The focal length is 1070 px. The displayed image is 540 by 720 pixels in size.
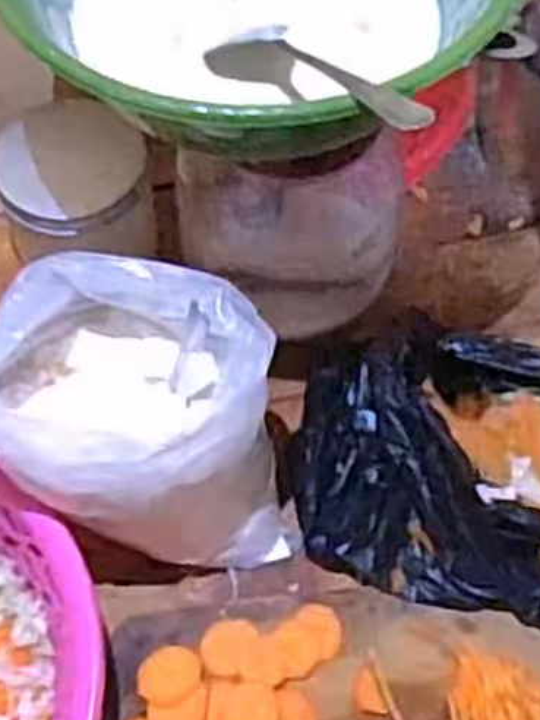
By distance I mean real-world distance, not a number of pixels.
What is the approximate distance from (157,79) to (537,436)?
31.0 centimetres

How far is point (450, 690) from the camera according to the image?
1.885 feet

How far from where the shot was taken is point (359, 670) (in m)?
0.578

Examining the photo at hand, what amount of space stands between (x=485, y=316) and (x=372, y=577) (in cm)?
18.8

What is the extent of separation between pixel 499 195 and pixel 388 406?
8.85 inches

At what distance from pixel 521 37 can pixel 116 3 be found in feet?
0.841

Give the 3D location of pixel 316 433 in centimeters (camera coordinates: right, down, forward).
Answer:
(2.8, 4.2, 63.3)

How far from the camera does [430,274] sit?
700mm

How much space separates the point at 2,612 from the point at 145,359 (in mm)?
151

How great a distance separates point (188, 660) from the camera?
1.893 feet

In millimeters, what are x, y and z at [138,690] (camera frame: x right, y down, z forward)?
(-66, 167, 570)

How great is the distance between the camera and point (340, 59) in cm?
51.6

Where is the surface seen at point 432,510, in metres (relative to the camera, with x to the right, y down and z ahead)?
(0.090, 0.082, 0.599)

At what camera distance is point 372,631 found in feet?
1.941

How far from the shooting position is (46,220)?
0.610 meters

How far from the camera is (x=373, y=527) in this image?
606 mm

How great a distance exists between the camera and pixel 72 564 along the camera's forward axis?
53.6 cm
